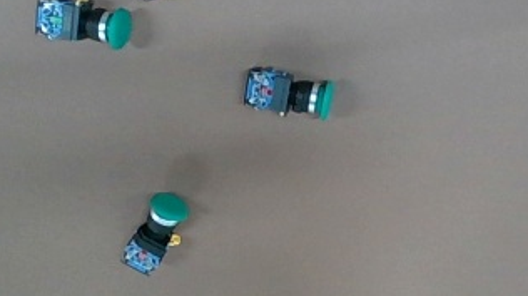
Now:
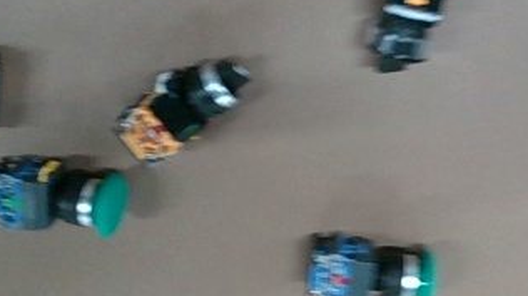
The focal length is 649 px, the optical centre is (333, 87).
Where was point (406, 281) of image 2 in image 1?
[313, 97]
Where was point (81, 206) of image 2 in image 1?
[100, 25]
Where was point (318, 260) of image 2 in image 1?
[254, 76]
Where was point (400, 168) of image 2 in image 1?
[313, 21]
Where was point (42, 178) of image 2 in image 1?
[77, 3]
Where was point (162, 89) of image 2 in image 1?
out of view
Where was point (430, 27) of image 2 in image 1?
out of view
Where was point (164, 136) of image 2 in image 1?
out of view
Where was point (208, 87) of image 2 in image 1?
out of view
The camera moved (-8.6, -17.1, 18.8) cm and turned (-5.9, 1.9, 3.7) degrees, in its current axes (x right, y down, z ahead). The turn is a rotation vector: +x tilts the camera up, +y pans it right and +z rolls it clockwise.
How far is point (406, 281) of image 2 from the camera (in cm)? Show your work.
In image 1: (313, 97)
Lens distortion: small
With the camera's turn undone = (313, 97) rotated by (5.9, -1.9, -3.7) degrees = (290, 32)
Parallax in y = 32 - 281 = -249 px
Pixels from centre = 32 - 87 = -55 px
Depth = (focal length * move down - pixels from centre * move ahead) / parallax = (649 * (-17.1) - (-55) * 18.8) / (-249) = (-11097.9 - (-1034)) / (-249) = -10063.9 / (-249) = 40.4 cm
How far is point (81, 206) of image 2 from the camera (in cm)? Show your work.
In image 1: (100, 25)
Lens distortion: small
With the camera's turn undone = (100, 25) rotated by (5.9, -1.9, -3.7) degrees = (66, -28)
Parallax in y = -28 - 206 = -234 px
Pixels from centre = -28 - 87 = -115 px
Depth = (focal length * move down - pixels from centre * move ahead) / parallax = (649 * (-17.1) - (-115) * 18.8) / (-234) = (-11097.9 - (-2162)) / (-234) = -8935.9 / (-234) = 38.2 cm
